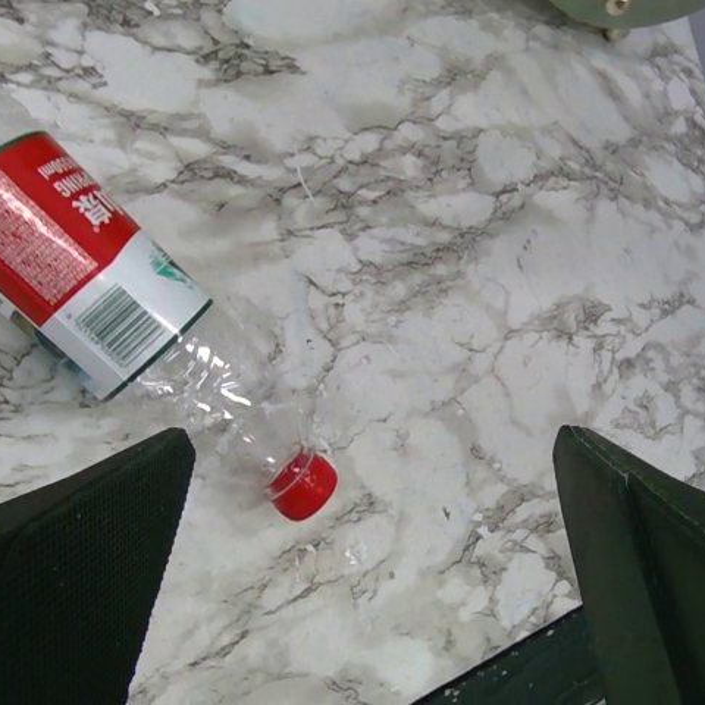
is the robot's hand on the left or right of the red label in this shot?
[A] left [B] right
B
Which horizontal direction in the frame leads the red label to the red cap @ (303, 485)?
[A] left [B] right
B
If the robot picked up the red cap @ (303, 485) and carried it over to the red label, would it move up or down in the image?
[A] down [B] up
B
